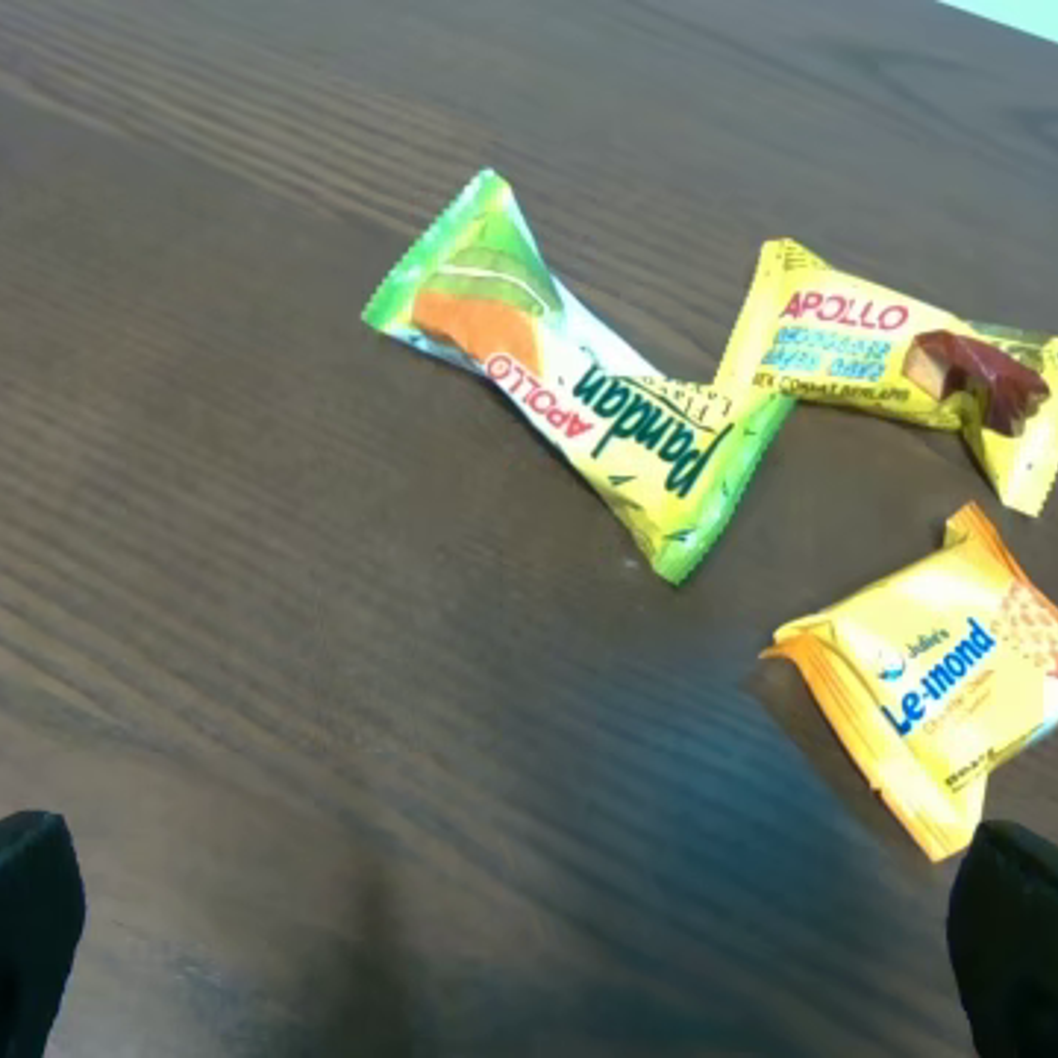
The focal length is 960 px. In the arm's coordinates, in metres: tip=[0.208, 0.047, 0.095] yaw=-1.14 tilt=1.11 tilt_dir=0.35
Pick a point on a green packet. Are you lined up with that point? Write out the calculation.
Green packet: at (662, 439)
Spot straight below the gripper: (410, 1045)
Offset right in the image: about 0.051 m
Offset up in the image: about 0.134 m
Image right, in the arm's axes = (cos(yaw), sin(yaw)) = (cos(-1.14), sin(-1.14)) = (0.418, -0.909)
Image up, in the arm's axes = (-sin(yaw), cos(yaw)) = (0.909, 0.418)
Move = offset right * image right + offset up * image up = 0.051 * (0.418, -0.909) + 0.134 * (0.909, 0.418) = (0.143, 0.010) m
Goal = tip + move = (0.208, 0.047) + (0.143, 0.010) = (0.351, 0.057) m
Distance to move = sqrt(0.143^2 + 0.010^2) = 0.143 m
Lined up (within 0.02 m)? 0.143 >= 0.02, so no
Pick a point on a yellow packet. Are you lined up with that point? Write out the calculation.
Yellow packet: at (950, 665)
Spot straight below the gripper: (410, 1045)
Offset right in the image: about 0.115 m
Offset up in the image: about 0.078 m
Image right, in the arm's axes = (cos(yaw), sin(yaw)) = (cos(-1.14), sin(-1.14)) = (0.418, -0.909)
Image up, in the arm's axes = (-sin(yaw), cos(yaw)) = (0.909, 0.418)
Move = offset right * image right + offset up * image up = 0.115 * (0.418, -0.909) + 0.078 * (0.909, 0.418) = (0.119, -0.072) m
Goal = tip + move = (0.208, 0.047) + (0.119, -0.072) = (0.327, -0.025) m
Distance to move = sqrt(0.119^2 + (-0.072)^2) = 0.139 m
Lined up (within 0.02 m)? 0.139 >= 0.02, so no
